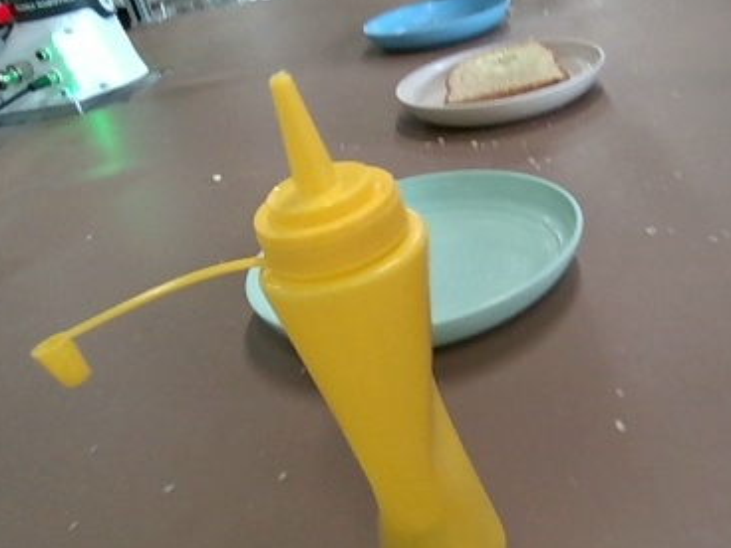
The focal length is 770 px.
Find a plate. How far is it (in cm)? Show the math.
Position in the image: (447, 20)
Opposite edges: (367, 33), (508, 10)
Size in the image = √((508 − 367)² + (33 − 10)²) = 143 px
Actual size ≈ 18.6 cm
Distance from the camera = focal length × actual size ÷ size in the image = 770 × 18.6 ÷ 143 = 100.2 cm
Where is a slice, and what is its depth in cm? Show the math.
Position in the image: (513, 70)
Opposite edges: (448, 86), (554, 59)
Size in the image = √((554 − 448)² + (86 − 59)²) = 109 px
Actual size ≈ 10.3 cm
Distance from the camera = focal length × actual size ÷ size in the image = 770 × 10.3 ÷ 109 = 72.8 cm
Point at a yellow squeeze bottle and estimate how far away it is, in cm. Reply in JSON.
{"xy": [346, 249], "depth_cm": 17.7}
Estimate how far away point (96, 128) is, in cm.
95.2
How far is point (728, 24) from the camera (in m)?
0.822
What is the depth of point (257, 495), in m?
0.333
